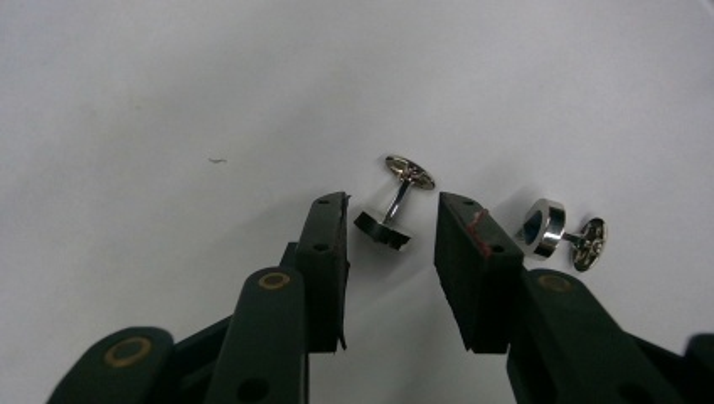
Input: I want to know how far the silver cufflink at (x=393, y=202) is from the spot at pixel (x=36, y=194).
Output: Approximately 11.5 cm.
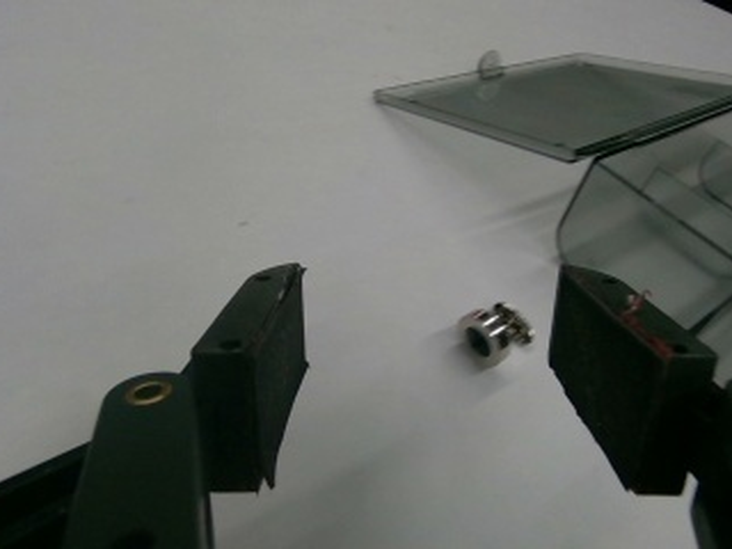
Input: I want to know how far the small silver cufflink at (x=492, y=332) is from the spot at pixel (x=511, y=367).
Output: Approximately 1.7 cm.
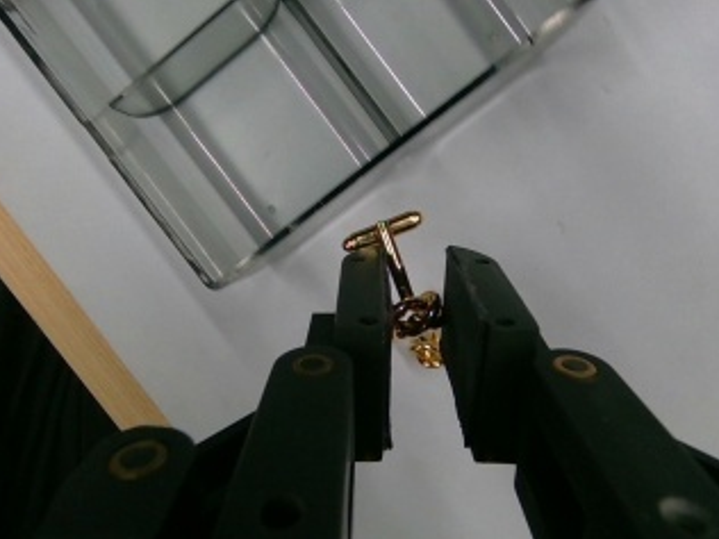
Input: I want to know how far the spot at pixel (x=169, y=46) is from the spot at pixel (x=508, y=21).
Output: Approximately 10.9 cm.
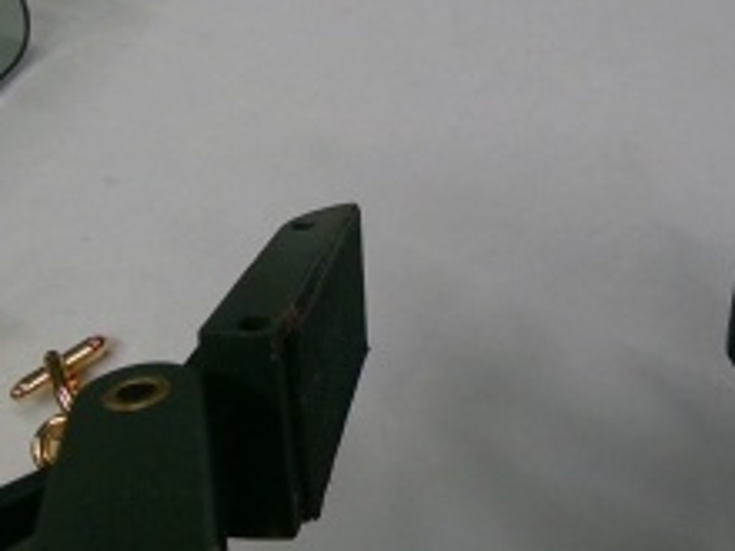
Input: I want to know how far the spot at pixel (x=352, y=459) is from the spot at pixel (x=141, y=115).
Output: Approximately 10.0 cm.
